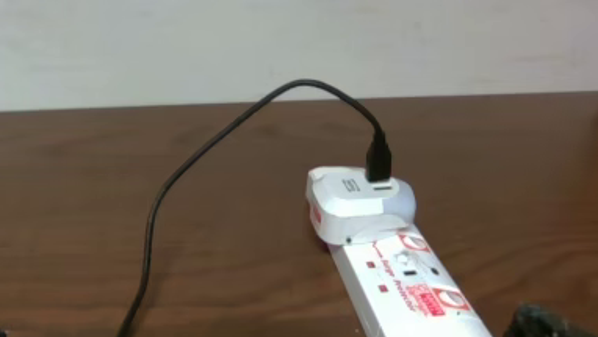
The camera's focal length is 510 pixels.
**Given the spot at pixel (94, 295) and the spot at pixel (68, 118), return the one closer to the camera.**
The spot at pixel (94, 295)

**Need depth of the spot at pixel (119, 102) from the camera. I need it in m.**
About 0.594 m

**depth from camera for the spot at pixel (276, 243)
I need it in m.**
About 0.393 m

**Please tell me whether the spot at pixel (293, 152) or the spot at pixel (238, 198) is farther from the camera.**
The spot at pixel (293, 152)

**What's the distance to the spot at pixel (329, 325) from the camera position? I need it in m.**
About 0.326 m

